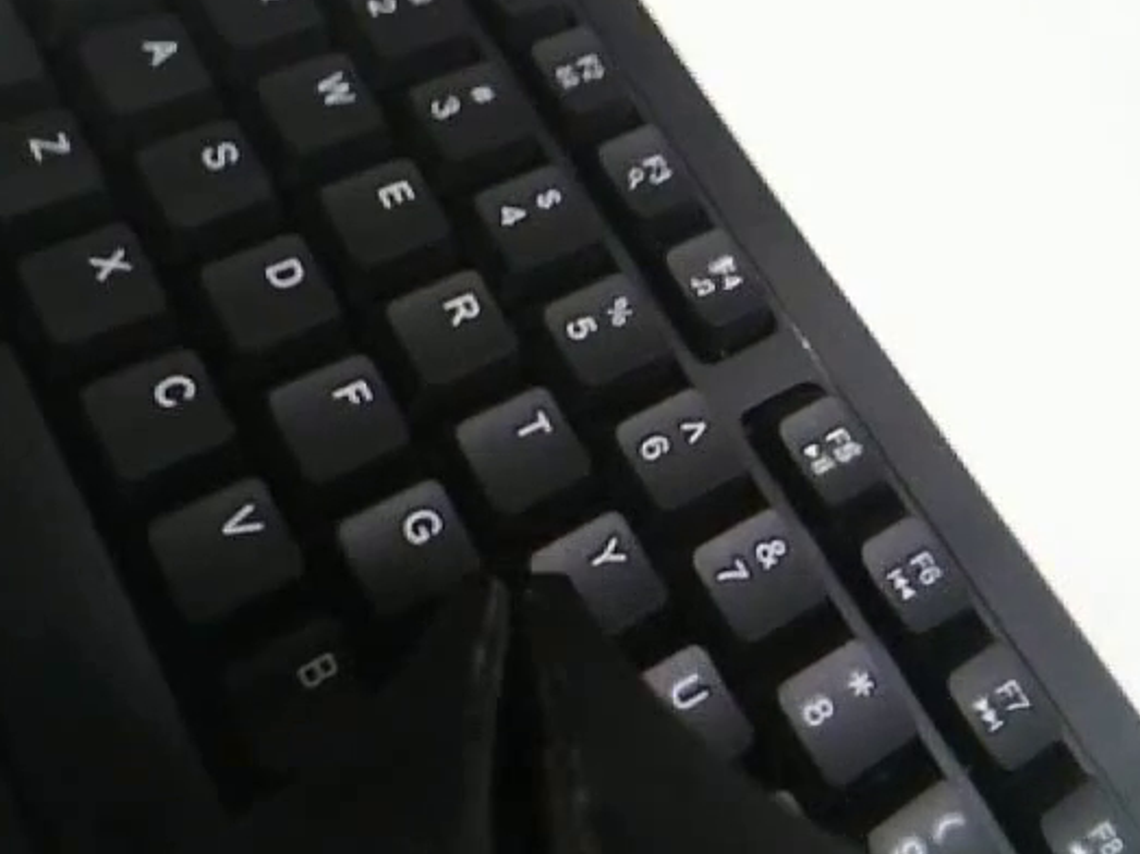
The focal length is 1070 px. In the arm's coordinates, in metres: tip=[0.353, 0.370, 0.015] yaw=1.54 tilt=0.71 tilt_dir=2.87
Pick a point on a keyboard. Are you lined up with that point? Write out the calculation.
Keyboard: at (275, 284)
Spot straight below the gripper: (500, 712)
Error right in the image ≈ -0.030 m
Error up in the image ≈ 0.052 m
Image right, in the arm's axes = (cos(yaw), sin(yaw)) = (cos(1.54), sin(1.54)) = (0.031, 1.000)
Image up, in the arm's axes = (-sin(yaw), cos(yaw)) = (-1.000, 0.031)
Move = error right * image right + error up * image up = -0.030 * (0.031, 1.000) + 0.052 * (-1.000, 0.031) = (-0.053, -0.028) m
Target = tip + move = (0.353, 0.370) + (-0.053, -0.028) = (0.300, 0.342) m
Length of the move = sqrt((-0.053)^2 + (-0.028)^2) = 0.060 m
Lined up (within 0.02 m)? 0.060 >= 0.02, so no
